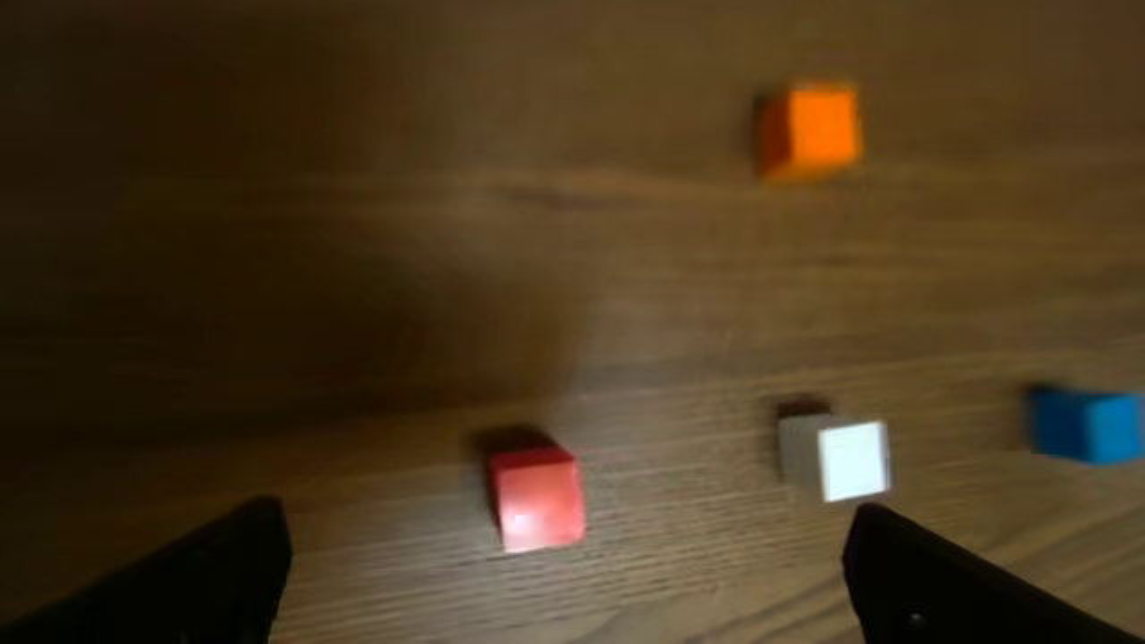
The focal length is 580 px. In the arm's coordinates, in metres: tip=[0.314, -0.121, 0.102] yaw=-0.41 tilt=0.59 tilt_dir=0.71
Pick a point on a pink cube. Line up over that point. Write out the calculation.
Pink cube: at (535, 496)
Spot straight below the gripper: (493, 440)
Gap right in the image ≈ 0.012 m
Gap up in the image ≈ -0.015 m
Image right, in the arm's axes = (cos(yaw), sin(yaw)) = (cos(-0.41), sin(-0.41)) = (0.917, -0.399)
Image up, in the arm's axes = (-sin(yaw), cos(yaw)) = (0.399, 0.917)
Move = gap right × image right + gap up × image up = 0.012 × (0.917, -0.399) + (-0.015) × (0.399, 0.917) = (0.005, -0.019) m
New position = tip + move = (0.314, -0.121) + (0.005, -0.019) = (0.319, -0.140) m
Length of the move = √(0.005² + (-0.019)²) = 0.01965 m
Lined up already (within 0.02 m)? 0.01965 < 0.02, so yes
